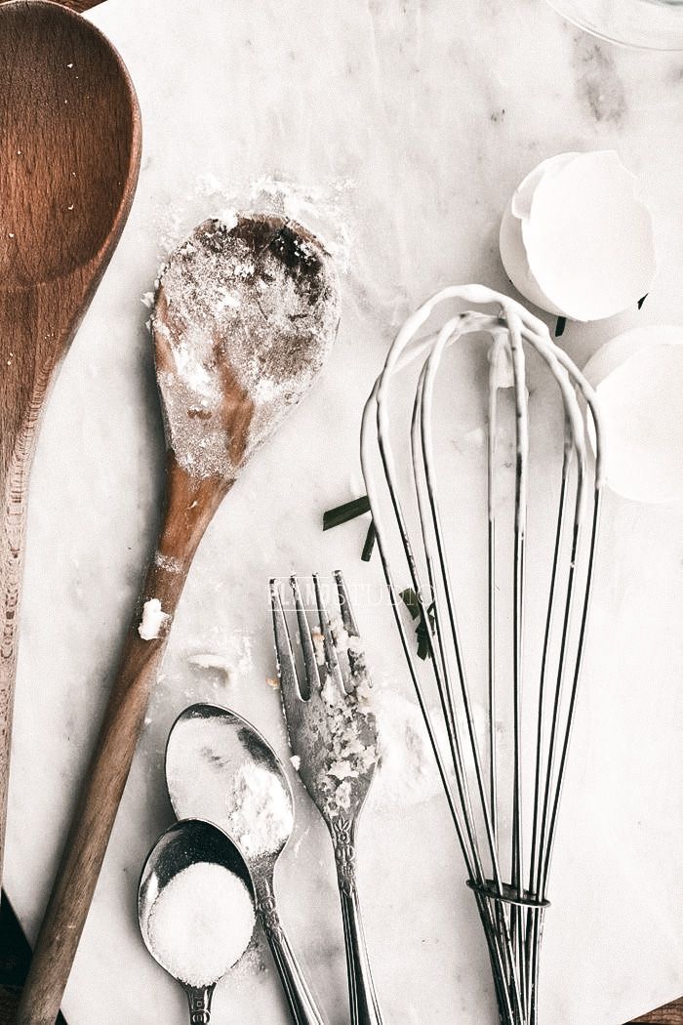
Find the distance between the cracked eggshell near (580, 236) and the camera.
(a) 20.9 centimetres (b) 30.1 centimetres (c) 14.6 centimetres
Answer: b
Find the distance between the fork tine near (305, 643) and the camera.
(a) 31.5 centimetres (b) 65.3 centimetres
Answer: a
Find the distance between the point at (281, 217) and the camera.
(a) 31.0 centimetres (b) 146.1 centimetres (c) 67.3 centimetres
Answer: a
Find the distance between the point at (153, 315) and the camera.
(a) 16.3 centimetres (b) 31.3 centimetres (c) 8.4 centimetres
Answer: b
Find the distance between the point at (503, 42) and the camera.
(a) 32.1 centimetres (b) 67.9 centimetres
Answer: a
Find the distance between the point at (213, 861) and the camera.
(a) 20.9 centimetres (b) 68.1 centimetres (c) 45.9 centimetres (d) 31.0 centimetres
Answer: d
